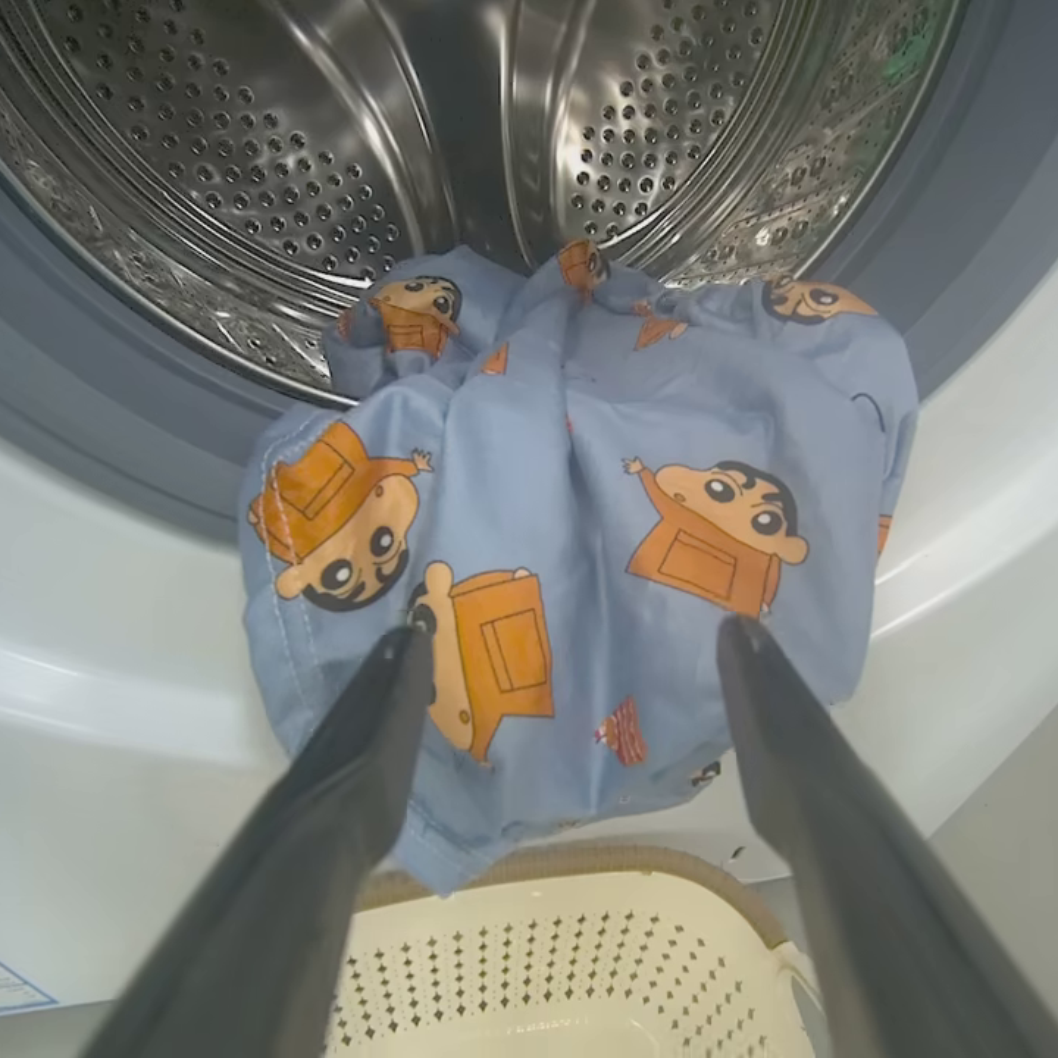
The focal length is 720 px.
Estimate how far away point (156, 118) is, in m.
0.451
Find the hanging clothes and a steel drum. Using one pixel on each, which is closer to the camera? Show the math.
Hanging clothes: at (567, 557), depth ≈ 19.5 cm
Steel drum: at (360, 160), depth ≈ 49.2 cm
Comparison: 19.5 < 49.2
Closer: hanging clothes
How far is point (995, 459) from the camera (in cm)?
25.3
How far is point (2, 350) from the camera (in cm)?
16.3
